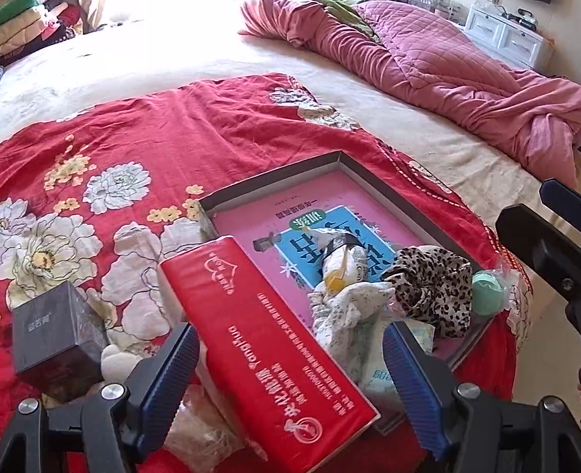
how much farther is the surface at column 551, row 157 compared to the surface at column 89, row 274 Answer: Estimated 8.8 inches.
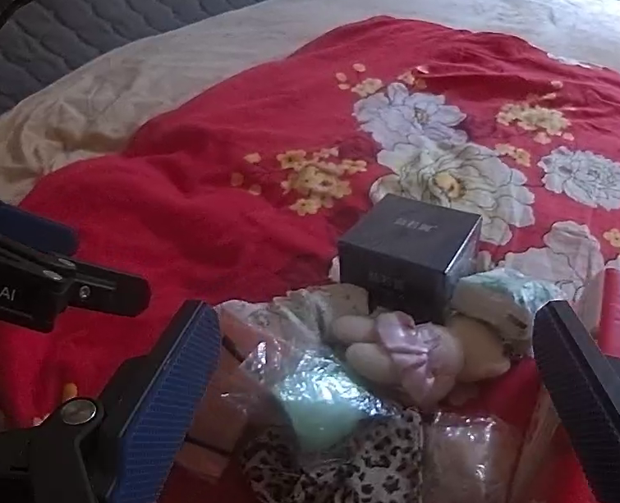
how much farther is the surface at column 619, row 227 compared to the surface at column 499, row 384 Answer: Estimated 3.9 inches.
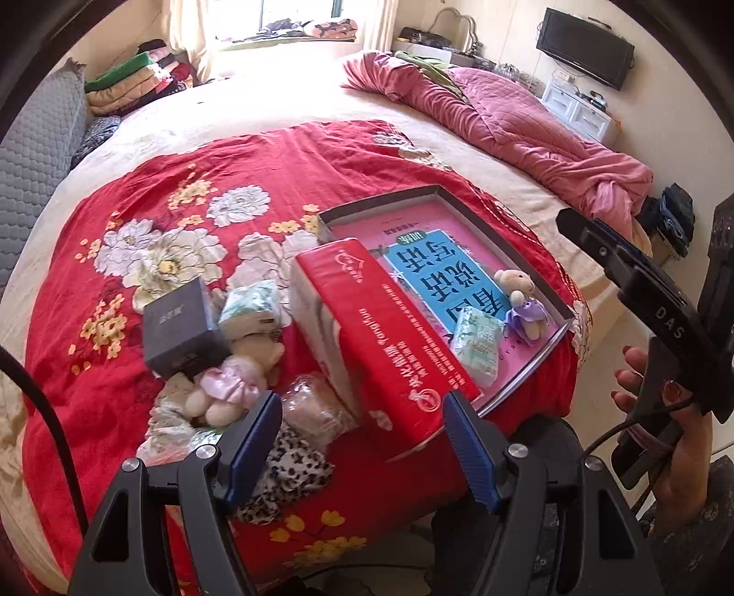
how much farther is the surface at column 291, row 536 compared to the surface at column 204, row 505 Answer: Estimated 5.3 inches.
